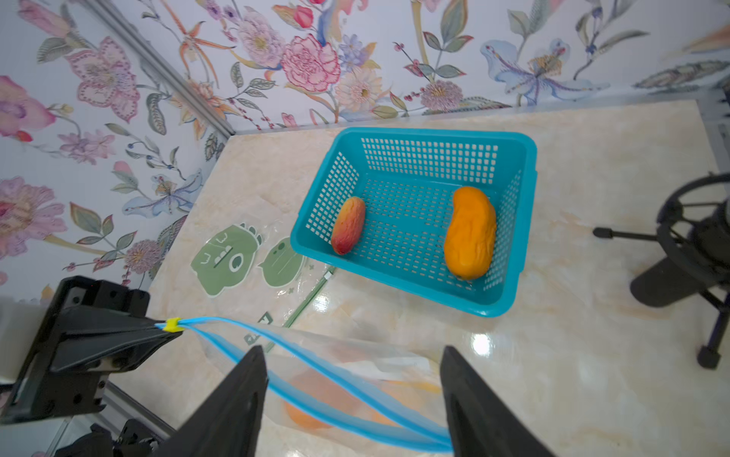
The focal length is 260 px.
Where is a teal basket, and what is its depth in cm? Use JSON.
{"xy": [404, 168], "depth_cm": 52.6}
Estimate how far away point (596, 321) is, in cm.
34.0
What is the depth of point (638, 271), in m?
0.345
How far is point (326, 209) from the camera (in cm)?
52.0
